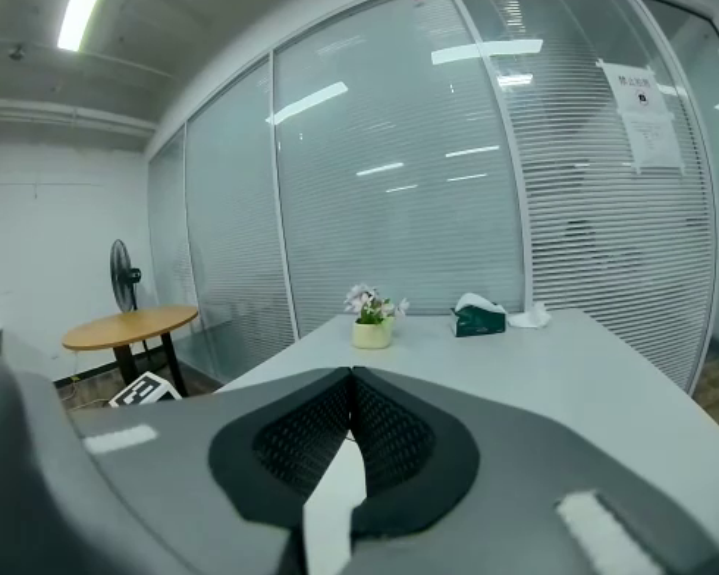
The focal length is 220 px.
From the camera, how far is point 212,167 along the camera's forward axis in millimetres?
1262

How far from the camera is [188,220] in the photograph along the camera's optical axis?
1.500 m

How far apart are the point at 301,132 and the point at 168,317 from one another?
1441mm

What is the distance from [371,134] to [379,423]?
39.77 inches

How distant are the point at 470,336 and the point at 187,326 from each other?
2386 millimetres

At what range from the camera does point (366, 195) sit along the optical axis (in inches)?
34.81

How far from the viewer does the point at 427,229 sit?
821mm

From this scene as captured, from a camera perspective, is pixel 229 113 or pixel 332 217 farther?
pixel 229 113

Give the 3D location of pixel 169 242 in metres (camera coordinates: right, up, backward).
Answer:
(-1.865, 0.389, -1.731)

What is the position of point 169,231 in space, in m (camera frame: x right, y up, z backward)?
(-1.844, 0.498, -1.691)

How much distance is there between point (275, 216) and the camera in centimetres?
110.7

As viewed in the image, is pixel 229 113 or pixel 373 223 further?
pixel 229 113

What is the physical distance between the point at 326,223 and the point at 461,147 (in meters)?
0.659

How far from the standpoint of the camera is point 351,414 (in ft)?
0.352

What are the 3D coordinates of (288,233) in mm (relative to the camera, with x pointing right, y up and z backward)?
(-370, 274, -1090)

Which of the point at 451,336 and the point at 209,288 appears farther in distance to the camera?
the point at 209,288

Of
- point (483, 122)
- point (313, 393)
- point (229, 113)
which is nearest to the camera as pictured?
point (313, 393)

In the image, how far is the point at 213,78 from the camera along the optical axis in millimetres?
1099

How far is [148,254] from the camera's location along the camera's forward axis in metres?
1.987

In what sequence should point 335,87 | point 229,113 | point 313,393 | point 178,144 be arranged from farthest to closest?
1. point 178,144
2. point 229,113
3. point 335,87
4. point 313,393

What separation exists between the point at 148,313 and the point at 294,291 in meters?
1.318

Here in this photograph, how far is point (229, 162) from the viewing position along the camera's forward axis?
46.32 inches

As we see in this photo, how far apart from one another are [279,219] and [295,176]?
23.8 centimetres
